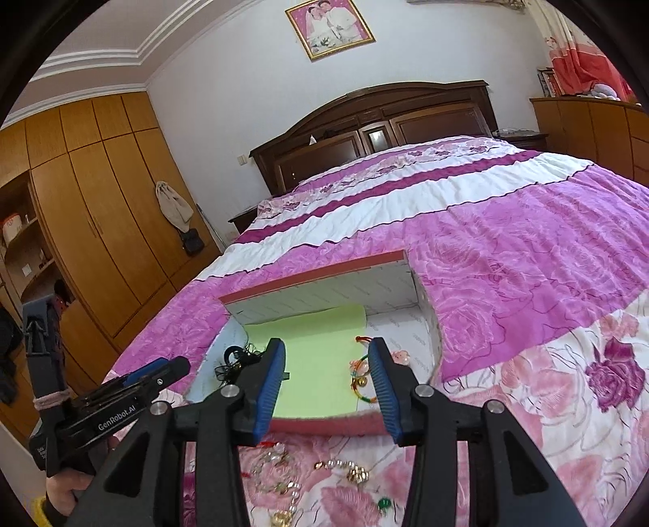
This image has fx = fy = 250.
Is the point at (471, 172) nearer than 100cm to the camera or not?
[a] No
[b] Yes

b

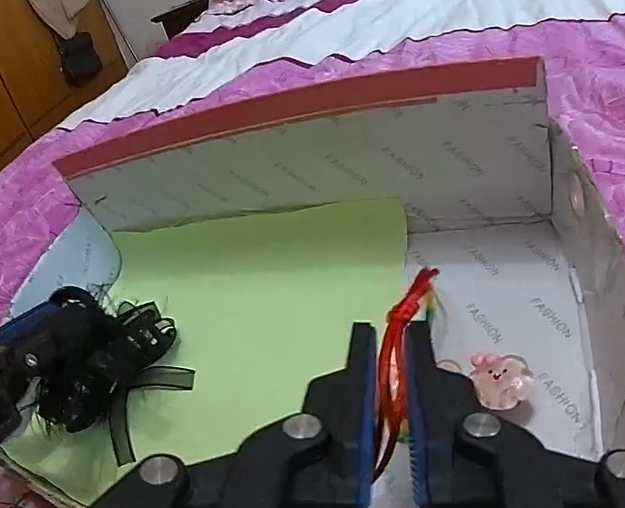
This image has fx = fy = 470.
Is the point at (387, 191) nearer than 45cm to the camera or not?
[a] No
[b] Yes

b

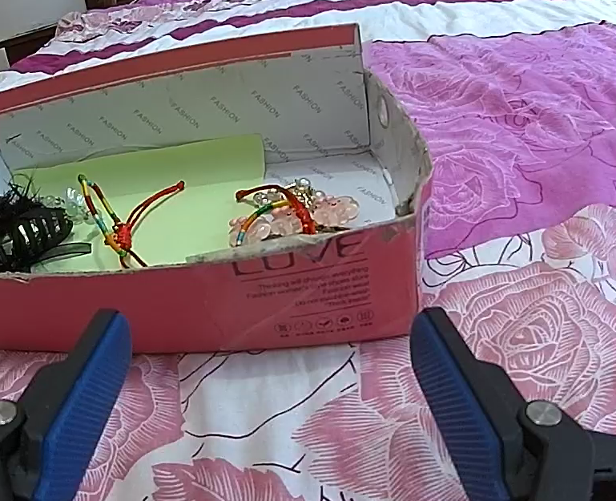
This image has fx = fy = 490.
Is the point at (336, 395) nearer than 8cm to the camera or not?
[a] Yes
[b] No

b

